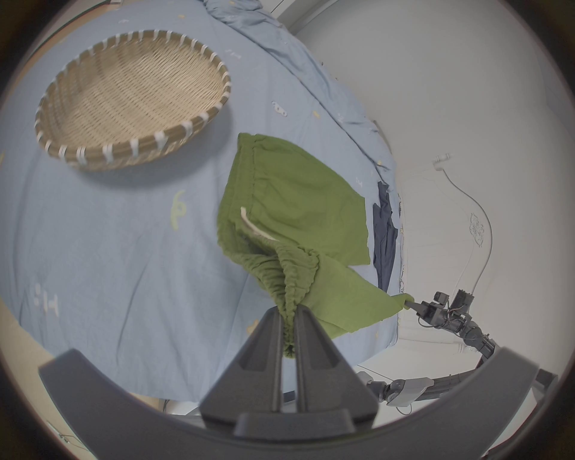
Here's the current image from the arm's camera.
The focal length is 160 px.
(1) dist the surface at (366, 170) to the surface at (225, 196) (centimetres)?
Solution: 70.3 cm
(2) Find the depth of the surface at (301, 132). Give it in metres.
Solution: 0.379 m
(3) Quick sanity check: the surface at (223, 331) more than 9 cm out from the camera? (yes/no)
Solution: yes
